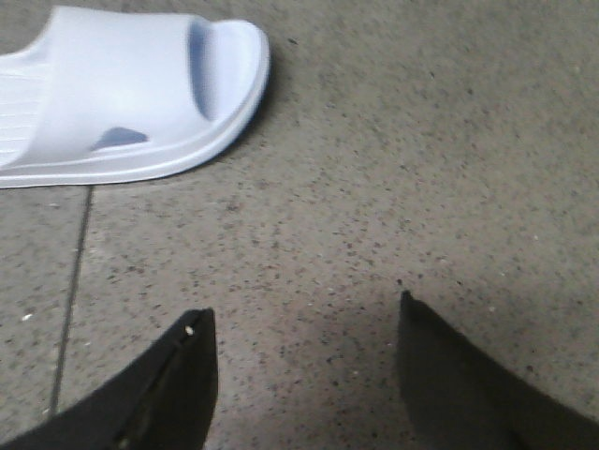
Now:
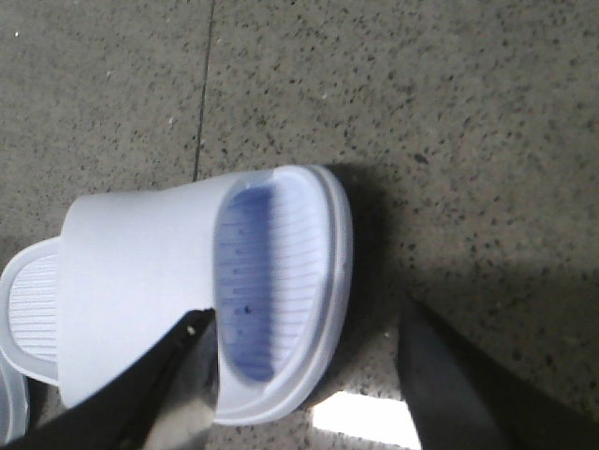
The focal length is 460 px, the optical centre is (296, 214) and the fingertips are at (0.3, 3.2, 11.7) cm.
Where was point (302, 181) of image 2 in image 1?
[238, 30]
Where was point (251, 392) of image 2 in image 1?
[204, 123]
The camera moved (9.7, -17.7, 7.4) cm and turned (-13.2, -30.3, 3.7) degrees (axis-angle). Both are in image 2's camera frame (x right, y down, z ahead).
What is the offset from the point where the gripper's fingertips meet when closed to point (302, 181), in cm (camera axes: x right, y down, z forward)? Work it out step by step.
Same point in image 1: (238, 30)
Lens distortion: small
With the camera's turn undone = (238, 30) rotated by (13.2, 30.3, -3.7) degrees = (484, -135)
Parallax in y = -135 - 181 = -316 px
Pixels from centre = -135 - 214 = -349 px
Depth = (focal length · move down - pixels from centre · move ahead) / parallax = (460 · (-17.7) - (-349) · 7.4) / (-316) = (-8142 - (-2582.6)) / (-316) = -5559.4 / (-316) = 17.6 cm
Right of the camera = (x - centre x) · depth / focal length = (302 - 296) · 17.6 / 460 = 0.2 cm
Down from the camera = (y - centre y) · depth / focal length = (181 - 214) · 17.6 / 460 = -1.3 cm
From the fingertips = (right, down, depth) - fingertips = (0.2, -1.3, 17.6) - (0.3, 3.2, 11.7) = (-0.1, -4.5, 5.9) cm
Between the fingers? no
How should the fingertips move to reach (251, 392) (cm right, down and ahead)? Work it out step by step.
Same point in image 1: (204, 123)
Lens distortion: small
With the camera's turn undone = (204, 123) rotated by (13.2, 30.3, -3.7) degrees = (447, -4)
Parallax in y = -4 - 392 = -396 px
Pixels from centre = -4 - 214 = -218 px
Depth = (focal length · move down - pixels from centre · move ahead) / parallax = (460 · (-17.7) - (-218) · 7.4) / (-396) = (-8142 - (-1613.2)) / (-396) = -6528.8 / (-396) = 16.5 cm
Right of the camera = (x - centre x) · depth / focal length = (251 - 296) · 16.5 / 460 = -1.6 cm
Down from the camera = (y - centre y) · depth / focal length = (392 - 214) · 16.5 / 460 = 6.4 cm
From the fingertips = (right, down, depth) - fingertips = (-1.6, 6.4, 16.5) - (0.3, 3.2, 11.7) = (-1.9, 3.2, 4.8) cm
Between the fingers? no
